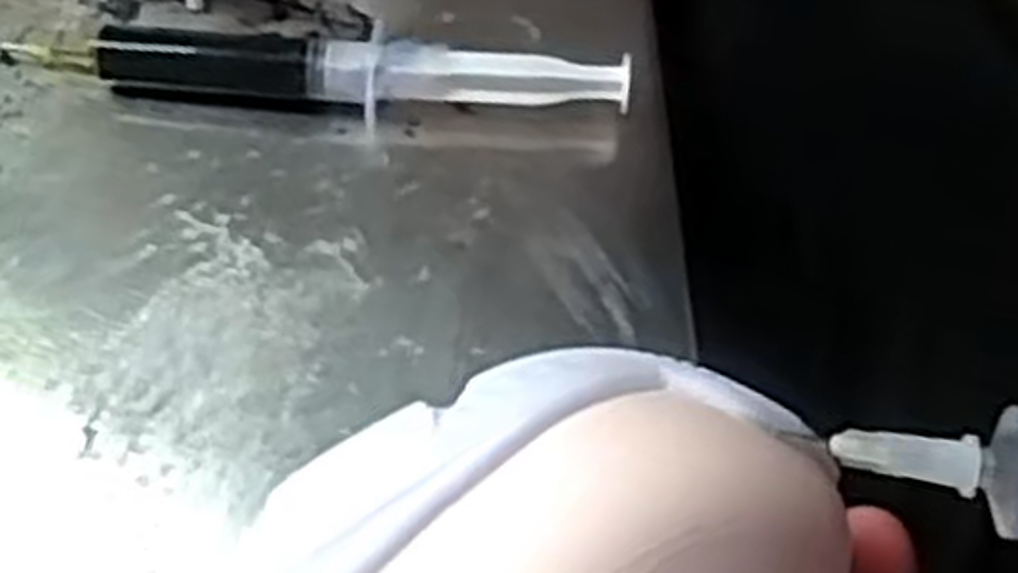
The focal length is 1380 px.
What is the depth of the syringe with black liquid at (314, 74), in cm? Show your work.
Endpoints: (0, 58), (632, 98)
Physical size: about 17.4 cm
Size in the image = sqrt((632 - 0)^2 + (98 - 58)^2) = 633 px
Distance from the camera = focal length * physical size / size in the image = 1380 * 17.4 / 633 = 37.9 cm
